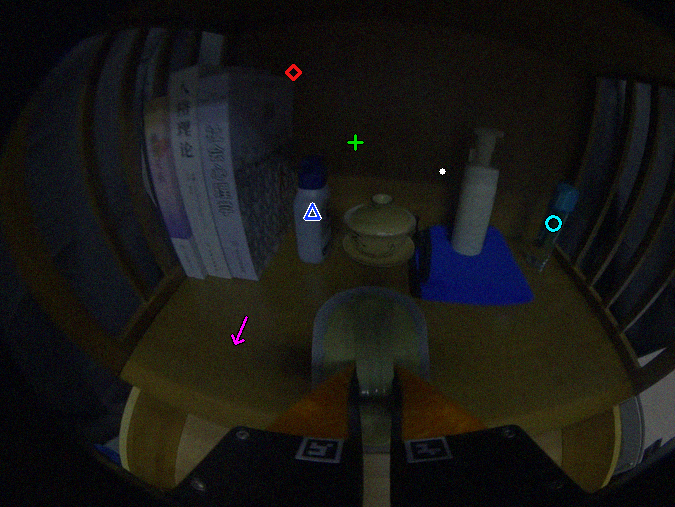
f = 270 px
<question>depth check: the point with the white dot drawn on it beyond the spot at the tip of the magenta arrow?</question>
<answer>Yes</answer>
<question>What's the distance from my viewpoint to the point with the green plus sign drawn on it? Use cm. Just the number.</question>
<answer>34.0</answer>
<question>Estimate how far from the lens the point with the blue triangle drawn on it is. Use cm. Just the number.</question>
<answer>27.2</answer>
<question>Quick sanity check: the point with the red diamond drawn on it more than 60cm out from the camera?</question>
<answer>No</answer>
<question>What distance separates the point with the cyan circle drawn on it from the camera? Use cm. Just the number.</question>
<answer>27.0</answer>
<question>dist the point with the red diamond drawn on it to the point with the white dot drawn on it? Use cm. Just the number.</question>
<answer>26.6</answer>
